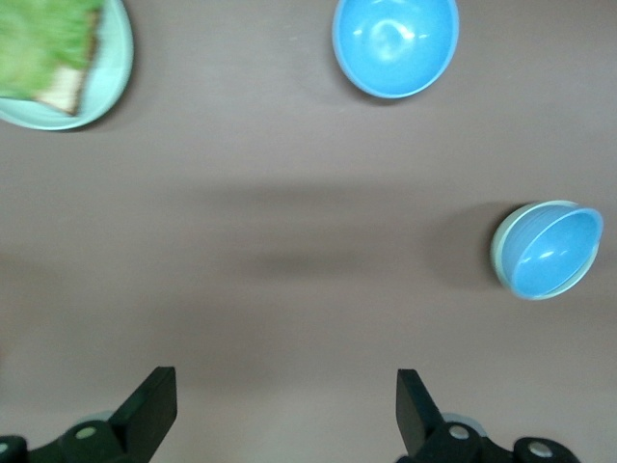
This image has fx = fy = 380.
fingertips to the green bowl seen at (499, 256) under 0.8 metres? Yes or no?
Yes

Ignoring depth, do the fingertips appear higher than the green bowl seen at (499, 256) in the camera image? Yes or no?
No

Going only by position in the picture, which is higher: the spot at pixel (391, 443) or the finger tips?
The finger tips

